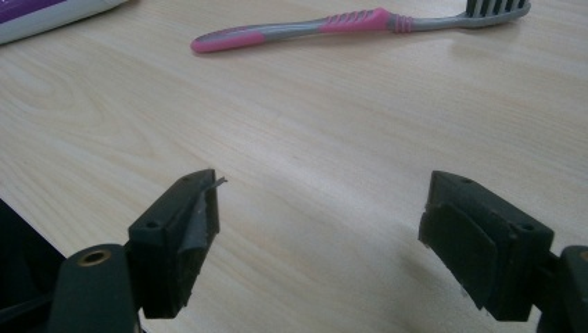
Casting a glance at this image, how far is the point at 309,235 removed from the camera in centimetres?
12.9

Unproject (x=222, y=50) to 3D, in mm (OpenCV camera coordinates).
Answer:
(-44, -72, 187)

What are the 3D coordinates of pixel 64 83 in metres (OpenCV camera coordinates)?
(-0.151, -0.054, 0.197)

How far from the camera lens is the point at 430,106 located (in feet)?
0.487

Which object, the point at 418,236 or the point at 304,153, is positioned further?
the point at 304,153

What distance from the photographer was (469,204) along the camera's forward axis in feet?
0.243

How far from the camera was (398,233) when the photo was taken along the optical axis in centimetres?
12.4

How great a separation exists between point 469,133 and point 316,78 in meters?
0.081

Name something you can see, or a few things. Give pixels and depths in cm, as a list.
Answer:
- toothbrush (326, 27): 16.9 cm

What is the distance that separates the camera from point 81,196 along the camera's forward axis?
15.6cm

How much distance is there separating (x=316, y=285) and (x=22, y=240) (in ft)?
0.487

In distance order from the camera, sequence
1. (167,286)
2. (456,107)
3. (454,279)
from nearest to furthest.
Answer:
(167,286), (454,279), (456,107)

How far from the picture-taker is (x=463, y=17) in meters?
0.162

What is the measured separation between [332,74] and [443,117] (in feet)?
0.202

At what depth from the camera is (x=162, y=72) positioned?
0.613ft

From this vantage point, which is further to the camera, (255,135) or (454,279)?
(255,135)

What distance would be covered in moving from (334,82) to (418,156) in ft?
0.195

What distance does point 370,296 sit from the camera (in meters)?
0.116
